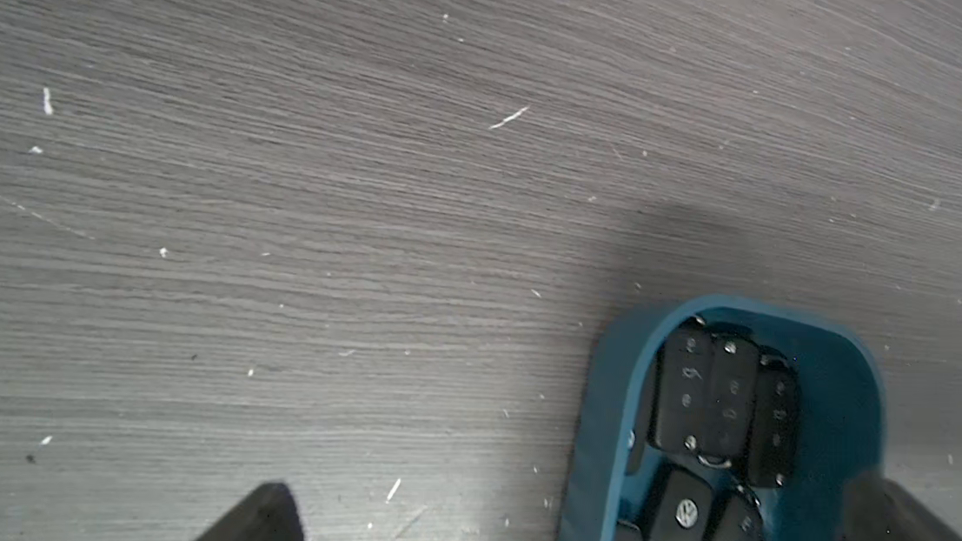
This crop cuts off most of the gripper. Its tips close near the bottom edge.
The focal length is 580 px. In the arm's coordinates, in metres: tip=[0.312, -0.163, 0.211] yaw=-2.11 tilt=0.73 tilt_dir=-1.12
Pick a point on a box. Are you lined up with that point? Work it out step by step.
Box: pixel (584, 496)
Where the gripper would land if lowered straight down: (378, 358)
Offset right in the image ≈ 0.087 m
Offset up in the image ≈ -0.058 m
Image right, in the arm's axes = (cos(yaw), sin(yaw)) = (cos(-2.11), sin(-2.11)) = (-0.513, -0.858)
Image up, in the arm's axes = (-sin(yaw), cos(yaw)) = (0.858, -0.513)
Move = offset right × image right + offset up × image up = 0.087 × (-0.513, -0.858) + (-0.058) × (0.858, -0.513) = (-0.094, -0.045) m
New position = tip + move = (0.312, -0.163) + (-0.094, -0.045) = (0.218, -0.208) m
Distance to move = √((-0.094)² + (-0.045)²) = 0.104 m
Lined up (within 0.02 m)? 0.104 ≥ 0.02, so no
